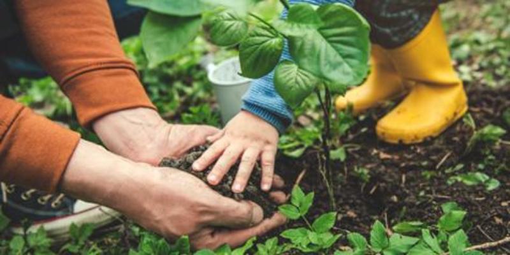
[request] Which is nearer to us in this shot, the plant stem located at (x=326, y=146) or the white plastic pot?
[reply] The plant stem.
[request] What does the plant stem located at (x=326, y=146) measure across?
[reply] 0.7 cm.
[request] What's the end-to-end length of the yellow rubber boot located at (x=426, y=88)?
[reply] 17.5 cm.
